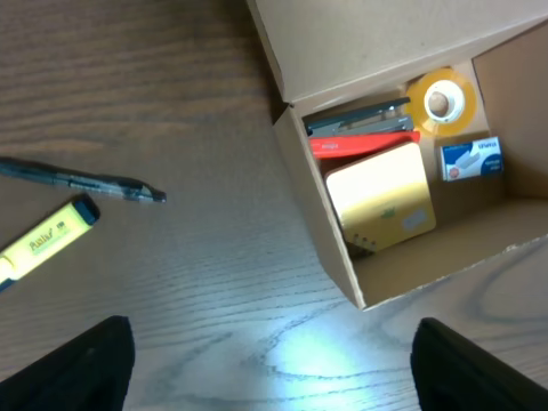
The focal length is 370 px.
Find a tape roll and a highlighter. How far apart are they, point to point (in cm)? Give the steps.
Tape roll: at (443, 97), depth ~ 31.3 cm
Highlighter: at (70, 222), depth ~ 29.2 cm
Difference across the image ~ 32.3 cm
Depth difference = 31.3 - 29.2 = 2.1 cm
Distance = sqrt(difference across the image**2 + depth difference**2) = sqrt(32.3**2 + 2.1**2) = 32.4 cm
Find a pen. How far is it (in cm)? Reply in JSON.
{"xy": [123, 187], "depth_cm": 30.0}
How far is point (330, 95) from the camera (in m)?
0.237
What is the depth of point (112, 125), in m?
0.302
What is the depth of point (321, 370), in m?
0.339
